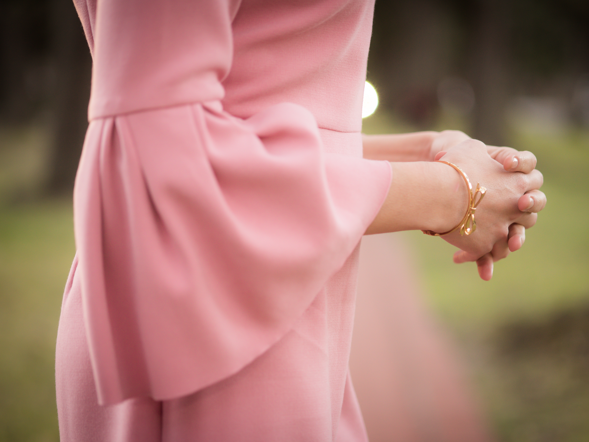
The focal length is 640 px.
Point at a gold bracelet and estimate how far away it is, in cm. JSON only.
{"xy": [470, 207], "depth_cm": 68.9}
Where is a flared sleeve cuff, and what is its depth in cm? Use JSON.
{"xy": [207, 239], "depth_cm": 57.4}
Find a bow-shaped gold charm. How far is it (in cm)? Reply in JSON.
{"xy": [472, 211], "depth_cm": 69.3}
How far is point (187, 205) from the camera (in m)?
0.565
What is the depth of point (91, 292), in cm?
58.7
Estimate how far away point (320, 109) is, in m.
0.685
